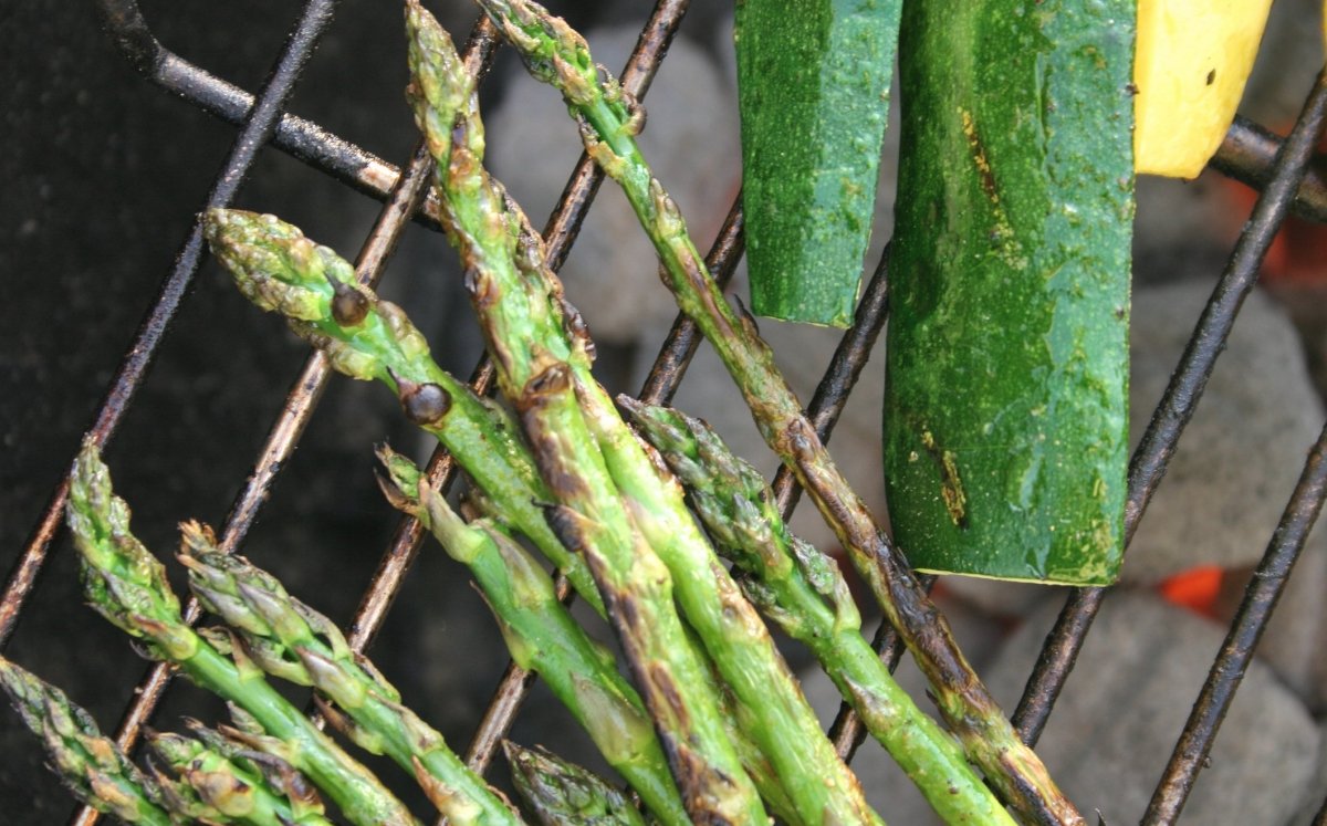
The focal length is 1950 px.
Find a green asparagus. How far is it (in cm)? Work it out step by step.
Pixel: (390, 362)
Edge pixels: (211, 210), (602, 600)
Span in the image = √((602 - 211)² + (600 - 210)²) = 552 px
Real span ≈ 10.3 cm
Depth = focal length · real span / span in the image = 1950 · 10.3 / 552 = 36.4 cm
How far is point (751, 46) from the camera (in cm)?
40.2
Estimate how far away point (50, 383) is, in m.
0.478
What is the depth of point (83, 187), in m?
0.477
